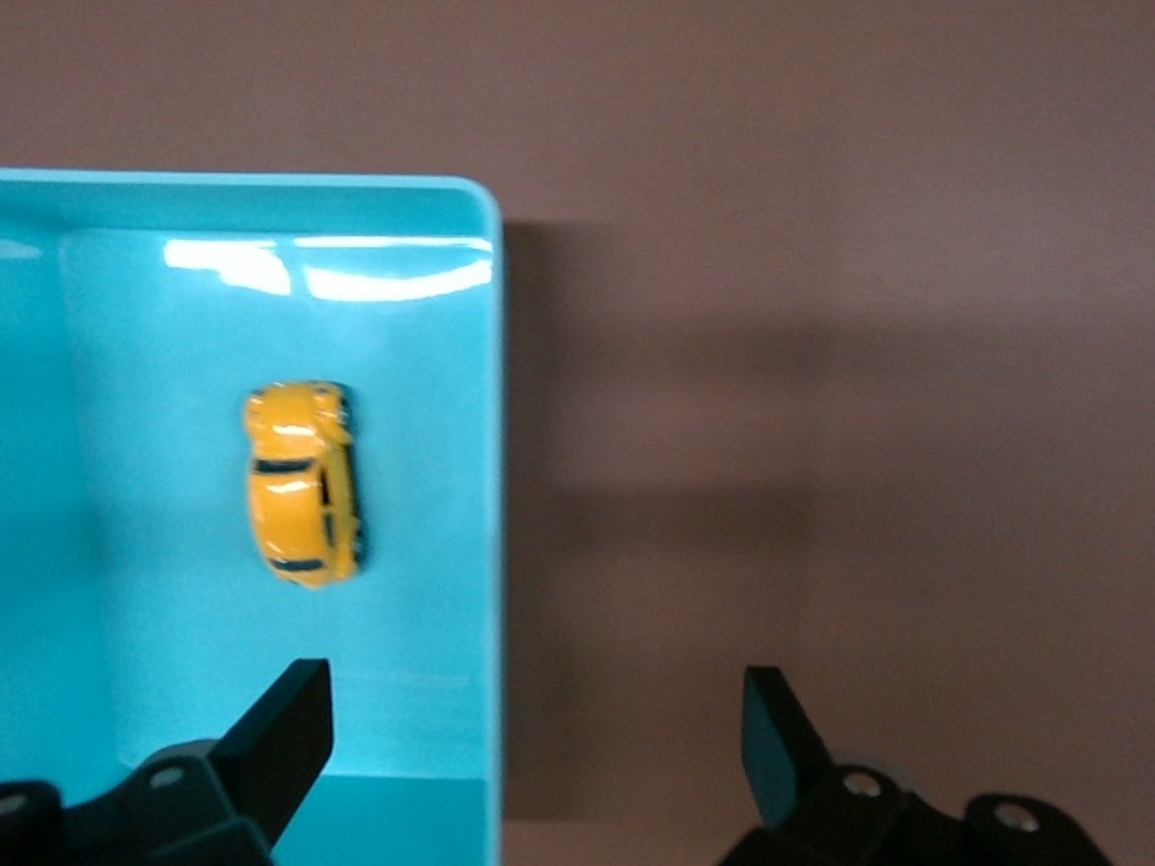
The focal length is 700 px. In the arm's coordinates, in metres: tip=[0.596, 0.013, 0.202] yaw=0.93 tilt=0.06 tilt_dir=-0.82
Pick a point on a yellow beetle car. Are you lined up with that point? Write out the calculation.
Yellow beetle car: pixel (302, 506)
Spot straight below the gripper: (568, 502)
Error right in the picture ~ -0.119 m
Error up in the picture ~ 0.012 m
Picture right, in the arm's axes = (cos(yaw), sin(yaw)) = (cos(0.93), sin(0.93)) = (0.598, 0.802)
Picture up, in the arm's axes = (-sin(yaw), cos(yaw)) = (-0.802, 0.598)
Move = error right * picture right + error up * picture up = -0.119 * (0.598, 0.802) + 0.012 * (-0.802, 0.598) = (-0.081, -0.088) m
Target = tip + move = (0.596, 0.013) + (-0.081, -0.088) = (0.515, -0.075) m
Length of the move = sqrt((-0.081)**2 + (-0.088)**2) = 0.120 m
Lined up (within 0.02 m)? 0.120 >= 0.02, so no
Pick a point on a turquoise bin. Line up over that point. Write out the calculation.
Turquoise bin: pixel (163, 296)
Spot straight below the gripper: (568, 502)
Error right in the picture ~ -0.200 m
Error up in the picture ~ 0.109 m
Picture right, in the arm's axes = (cos(yaw), sin(yaw)) = (cos(0.93), sin(0.93)) = (0.598, 0.802)
Picture up, in the arm's axes = (-sin(yaw), cos(yaw)) = (-0.802, 0.598)
Move = error right * picture right + error up * picture up = -0.200 * (0.598, 0.802) + 0.109 * (-0.802, 0.598) = (-0.207, -0.095) m
Target = tip + move = (0.596, 0.013) + (-0.207, -0.095) = (0.389, -0.082) m
Length of the move = sqrt((-0.207)**2 + (-0.095)**2) = 0.228 m
Lined up already (within 0.02 m)? 0.228 >= 0.02, so no
